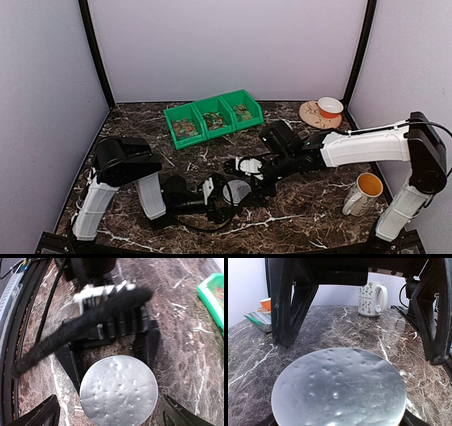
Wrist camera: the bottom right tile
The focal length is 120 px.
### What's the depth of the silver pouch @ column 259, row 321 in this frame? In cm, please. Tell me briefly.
It's 26 cm away.

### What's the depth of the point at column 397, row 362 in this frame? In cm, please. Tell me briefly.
It's 18 cm away.

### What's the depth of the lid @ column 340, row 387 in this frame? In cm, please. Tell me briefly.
It's 6 cm away.

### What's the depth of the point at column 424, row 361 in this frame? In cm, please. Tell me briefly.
It's 17 cm away.

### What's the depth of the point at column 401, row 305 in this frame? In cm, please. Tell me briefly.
It's 58 cm away.

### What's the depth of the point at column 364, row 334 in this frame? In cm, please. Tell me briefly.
It's 27 cm away.

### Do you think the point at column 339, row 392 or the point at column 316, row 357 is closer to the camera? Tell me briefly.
That's the point at column 339, row 392.

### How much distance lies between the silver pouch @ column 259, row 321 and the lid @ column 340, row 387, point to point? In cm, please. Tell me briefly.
Just about 29 cm.

